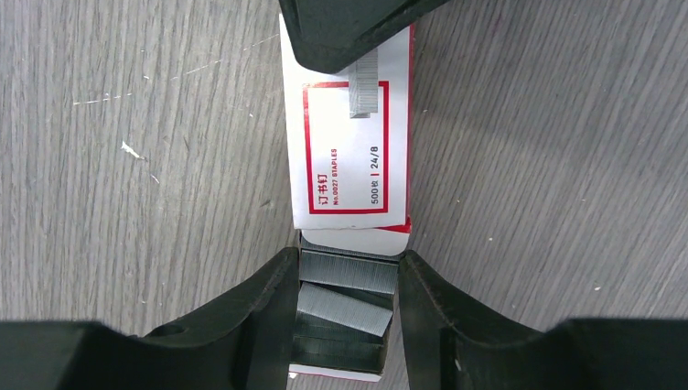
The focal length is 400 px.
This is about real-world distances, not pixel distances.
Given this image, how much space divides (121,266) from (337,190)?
0.09 metres

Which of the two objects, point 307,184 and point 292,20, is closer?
point 292,20

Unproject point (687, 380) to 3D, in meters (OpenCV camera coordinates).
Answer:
(0.027, 0.014, 0.029)

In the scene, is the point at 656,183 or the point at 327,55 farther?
the point at 656,183

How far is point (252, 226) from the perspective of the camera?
14.8 centimetres

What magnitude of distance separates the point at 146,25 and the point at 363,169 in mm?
83

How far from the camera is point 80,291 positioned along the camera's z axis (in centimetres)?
15.4

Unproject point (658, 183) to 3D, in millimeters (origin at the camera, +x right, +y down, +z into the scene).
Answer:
(119, -4, 146)

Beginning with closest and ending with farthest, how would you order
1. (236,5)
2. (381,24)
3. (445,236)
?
(381,24) → (236,5) → (445,236)

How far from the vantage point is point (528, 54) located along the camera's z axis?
0.13 m

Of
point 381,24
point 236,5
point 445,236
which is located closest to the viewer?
point 381,24

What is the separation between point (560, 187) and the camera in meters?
0.14

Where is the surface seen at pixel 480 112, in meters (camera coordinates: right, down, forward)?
(0.048, -0.029, 0.137)

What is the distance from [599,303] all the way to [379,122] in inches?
4.85

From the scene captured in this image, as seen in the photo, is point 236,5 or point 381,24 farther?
point 236,5

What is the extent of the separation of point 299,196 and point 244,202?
0.085ft

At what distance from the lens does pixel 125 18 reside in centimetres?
12.7

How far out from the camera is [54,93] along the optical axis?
13.3cm

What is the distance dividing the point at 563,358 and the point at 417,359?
0.06m

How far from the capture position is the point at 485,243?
151 mm

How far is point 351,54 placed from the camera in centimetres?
10.4

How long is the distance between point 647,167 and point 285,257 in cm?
13.7

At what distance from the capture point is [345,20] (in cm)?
9.6
